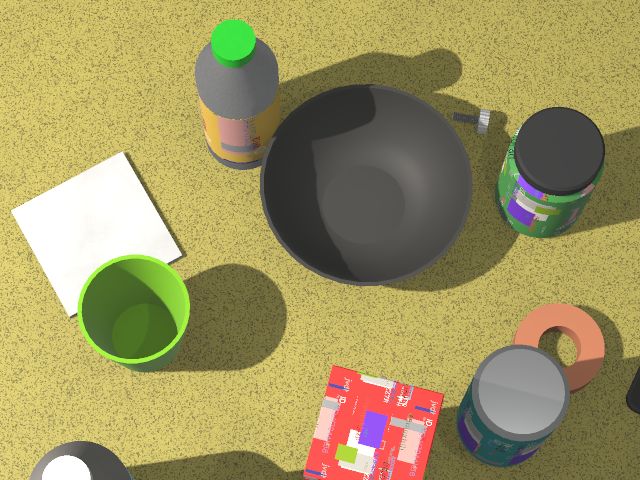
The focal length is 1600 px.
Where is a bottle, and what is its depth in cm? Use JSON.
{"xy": [238, 95], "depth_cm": 111.4}
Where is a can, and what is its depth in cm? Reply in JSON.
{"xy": [512, 405], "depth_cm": 107.1}
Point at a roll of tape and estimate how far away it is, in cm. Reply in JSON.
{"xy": [572, 328], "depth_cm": 119.3}
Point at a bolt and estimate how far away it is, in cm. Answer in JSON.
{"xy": [475, 119], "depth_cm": 124.7}
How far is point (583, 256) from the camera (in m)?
1.23
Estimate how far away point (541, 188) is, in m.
1.13
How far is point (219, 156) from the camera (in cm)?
123.3
